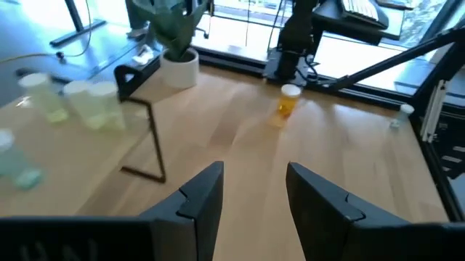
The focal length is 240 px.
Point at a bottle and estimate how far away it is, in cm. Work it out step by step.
Location: (34, 83)
Edges: (33, 105), (54, 92)
Apparent size = sqrt((54 - 33)^2 + (105 - 92)^2) = 25 px
Real size ≈ 3.0 cm
Distance = focal length * real size / apparent size = 240 * 3.0 / 25 = 28.8 cm
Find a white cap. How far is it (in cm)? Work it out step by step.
Location: (291, 90)
Edges: (281, 90), (301, 90)
Apparent size = 301 - 281 = 20 px
Real size ≈ 4.8 cm
Distance = focal length * real size / apparent size = 240 * 4.8 / 20 = 57.6 cm
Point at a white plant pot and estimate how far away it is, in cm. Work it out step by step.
Location: (179, 72)
Edges: (160, 68), (198, 68)
Apparent size = 198 - 160 = 38 px
Real size ≈ 9.8 cm
Distance = focal length * real size / apparent size = 240 * 9.8 / 38 = 61.9 cm
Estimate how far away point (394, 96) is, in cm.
67.6
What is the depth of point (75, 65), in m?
2.230
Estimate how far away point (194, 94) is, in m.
0.629
